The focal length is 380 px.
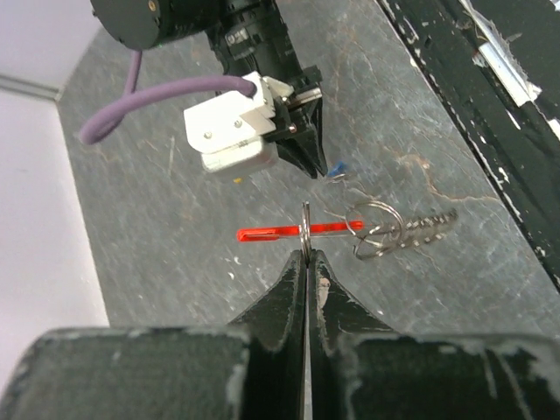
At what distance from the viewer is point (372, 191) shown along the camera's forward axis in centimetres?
40.6

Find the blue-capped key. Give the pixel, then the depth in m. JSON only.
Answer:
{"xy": [338, 169], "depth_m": 0.434}

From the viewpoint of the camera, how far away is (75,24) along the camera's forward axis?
0.826 m

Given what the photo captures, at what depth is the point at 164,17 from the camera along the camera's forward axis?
0.216m

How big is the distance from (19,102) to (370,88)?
845 millimetres

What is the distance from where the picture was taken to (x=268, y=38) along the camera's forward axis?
0.268m

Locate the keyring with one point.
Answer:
(269, 233)

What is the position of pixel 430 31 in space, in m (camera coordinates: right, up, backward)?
(0.152, 0.181, -0.368)

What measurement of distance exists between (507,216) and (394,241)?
0.353ft

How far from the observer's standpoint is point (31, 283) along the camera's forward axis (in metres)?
0.727

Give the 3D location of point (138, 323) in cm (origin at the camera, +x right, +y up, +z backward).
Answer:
(-24.7, -19.9, -68.5)

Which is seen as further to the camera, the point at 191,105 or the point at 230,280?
the point at 191,105

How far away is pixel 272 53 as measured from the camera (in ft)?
0.888

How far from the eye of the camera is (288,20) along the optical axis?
487 millimetres

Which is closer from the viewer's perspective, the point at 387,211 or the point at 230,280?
the point at 387,211

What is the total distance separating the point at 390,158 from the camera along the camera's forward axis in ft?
1.293

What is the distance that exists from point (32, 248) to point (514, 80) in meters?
0.833

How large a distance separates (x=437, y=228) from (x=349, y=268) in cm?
11.0

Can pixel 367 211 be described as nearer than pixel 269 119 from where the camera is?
No
